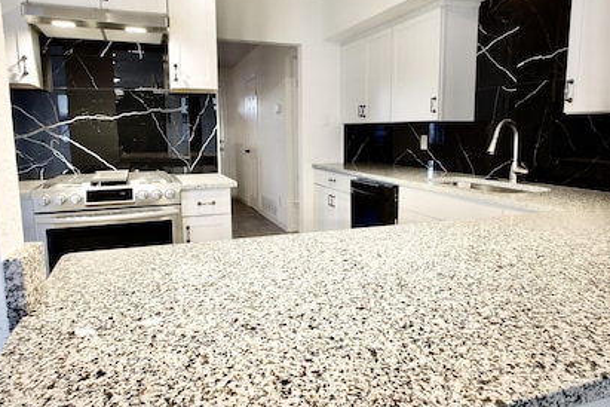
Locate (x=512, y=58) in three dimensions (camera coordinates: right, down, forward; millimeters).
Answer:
(1405, -979, 2729)

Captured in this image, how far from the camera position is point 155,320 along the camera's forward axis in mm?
659

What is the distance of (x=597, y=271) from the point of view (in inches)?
34.0

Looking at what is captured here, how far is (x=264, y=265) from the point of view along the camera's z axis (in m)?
0.94

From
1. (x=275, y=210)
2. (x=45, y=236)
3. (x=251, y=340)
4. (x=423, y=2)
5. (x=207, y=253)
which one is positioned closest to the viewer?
(x=251, y=340)

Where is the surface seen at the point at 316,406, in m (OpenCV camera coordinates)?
(0.01, 0.22, 0.45)

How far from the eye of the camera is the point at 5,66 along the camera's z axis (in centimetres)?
72

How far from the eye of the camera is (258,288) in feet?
2.59

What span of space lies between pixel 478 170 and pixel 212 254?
8.59 ft

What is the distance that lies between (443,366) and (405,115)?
9.80 feet

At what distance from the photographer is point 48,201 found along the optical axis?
239cm

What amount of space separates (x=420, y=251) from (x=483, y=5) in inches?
104

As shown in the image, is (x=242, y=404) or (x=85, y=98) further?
(x=85, y=98)

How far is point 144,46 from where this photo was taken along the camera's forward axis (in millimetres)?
3172

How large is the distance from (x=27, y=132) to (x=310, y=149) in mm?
2426

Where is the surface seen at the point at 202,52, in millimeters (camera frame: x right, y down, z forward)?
(-757, -1120, 3034)

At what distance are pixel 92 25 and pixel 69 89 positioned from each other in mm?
630

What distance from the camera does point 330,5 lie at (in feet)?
12.9

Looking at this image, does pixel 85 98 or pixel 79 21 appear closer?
pixel 79 21

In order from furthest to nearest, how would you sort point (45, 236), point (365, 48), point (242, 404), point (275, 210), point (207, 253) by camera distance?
point (275, 210) > point (365, 48) > point (45, 236) > point (207, 253) > point (242, 404)

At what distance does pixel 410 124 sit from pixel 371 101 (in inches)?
16.7

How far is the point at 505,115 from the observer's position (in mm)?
2824

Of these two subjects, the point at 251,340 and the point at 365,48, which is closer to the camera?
the point at 251,340
